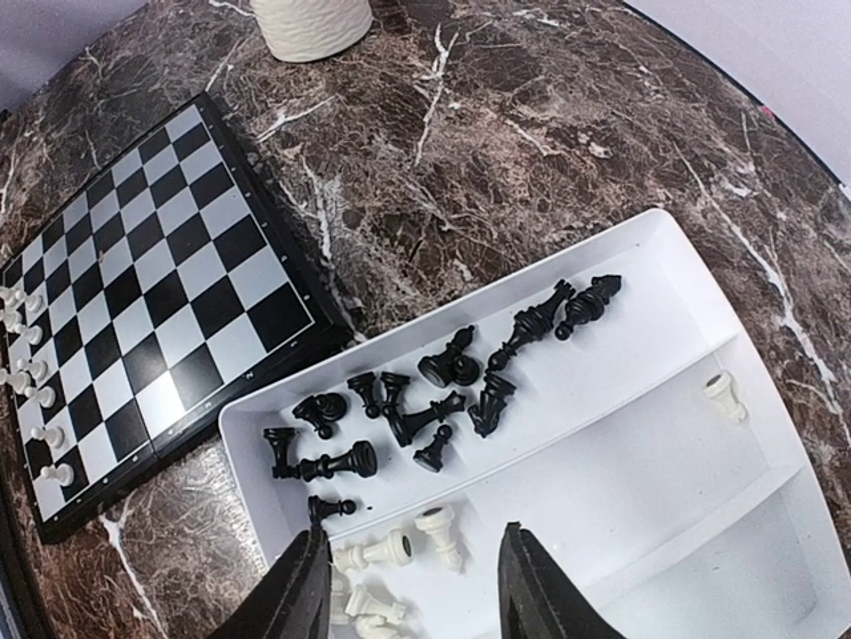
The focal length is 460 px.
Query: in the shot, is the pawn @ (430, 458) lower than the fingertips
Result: No.
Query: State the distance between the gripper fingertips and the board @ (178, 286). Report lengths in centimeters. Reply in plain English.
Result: Distance is 24.7 cm.
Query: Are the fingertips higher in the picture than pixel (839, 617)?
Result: Yes.
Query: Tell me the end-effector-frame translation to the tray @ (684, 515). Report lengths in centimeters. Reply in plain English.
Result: In gripper coordinates, the offset from the fingertips to the tray @ (684, 515) is 14.2 cm to the right, 9.0 cm down and 7.1 cm forward.
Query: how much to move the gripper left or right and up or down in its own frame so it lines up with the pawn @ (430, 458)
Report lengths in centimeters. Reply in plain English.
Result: You'd move 0.8 cm to the right and 6.8 cm down.
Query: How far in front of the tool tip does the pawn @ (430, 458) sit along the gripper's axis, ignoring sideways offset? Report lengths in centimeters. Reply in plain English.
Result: About 10.5 cm along the axis.
